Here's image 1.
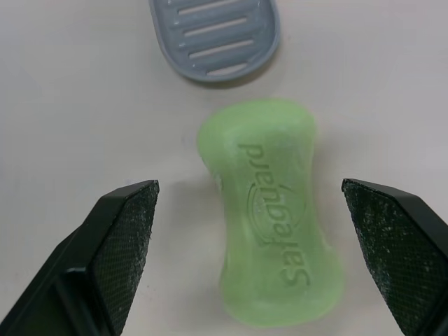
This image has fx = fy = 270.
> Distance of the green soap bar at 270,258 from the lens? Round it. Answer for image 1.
9 centimetres
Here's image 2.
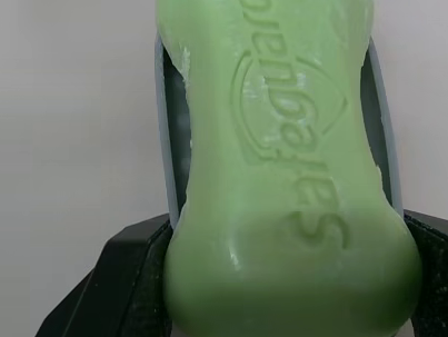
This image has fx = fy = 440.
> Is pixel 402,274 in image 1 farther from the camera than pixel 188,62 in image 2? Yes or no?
No
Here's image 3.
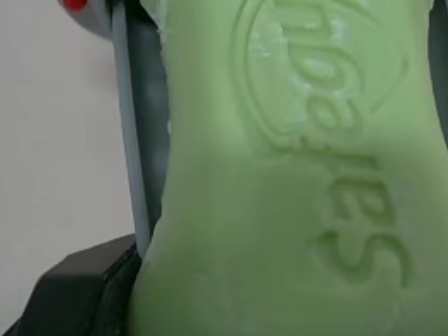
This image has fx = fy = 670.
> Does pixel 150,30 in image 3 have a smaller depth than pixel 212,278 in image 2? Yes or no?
No
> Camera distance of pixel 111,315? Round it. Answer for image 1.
6 centimetres
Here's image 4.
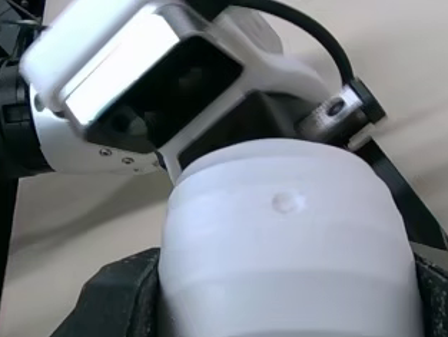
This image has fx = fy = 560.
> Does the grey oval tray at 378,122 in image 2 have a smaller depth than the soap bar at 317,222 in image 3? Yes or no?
No
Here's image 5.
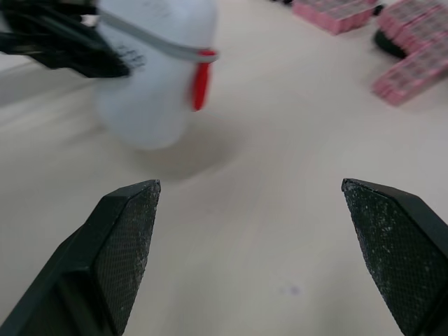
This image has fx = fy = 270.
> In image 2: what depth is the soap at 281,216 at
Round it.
7 centimetres
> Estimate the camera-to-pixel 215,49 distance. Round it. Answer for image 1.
12 centimetres
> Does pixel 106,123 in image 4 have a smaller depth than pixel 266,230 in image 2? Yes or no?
No
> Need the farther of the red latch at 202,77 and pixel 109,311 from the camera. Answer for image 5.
The red latch at 202,77
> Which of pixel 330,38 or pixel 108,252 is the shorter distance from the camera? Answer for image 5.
Pixel 108,252
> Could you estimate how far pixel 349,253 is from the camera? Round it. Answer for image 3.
7 centimetres
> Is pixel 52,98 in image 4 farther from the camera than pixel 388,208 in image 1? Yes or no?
Yes
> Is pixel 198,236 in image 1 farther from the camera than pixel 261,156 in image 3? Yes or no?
Yes
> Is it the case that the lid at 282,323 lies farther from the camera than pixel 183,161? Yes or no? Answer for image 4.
No
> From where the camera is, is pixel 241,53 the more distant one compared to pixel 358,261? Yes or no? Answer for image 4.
Yes
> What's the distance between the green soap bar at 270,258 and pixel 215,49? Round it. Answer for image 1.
9 centimetres
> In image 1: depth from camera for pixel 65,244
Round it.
6 centimetres
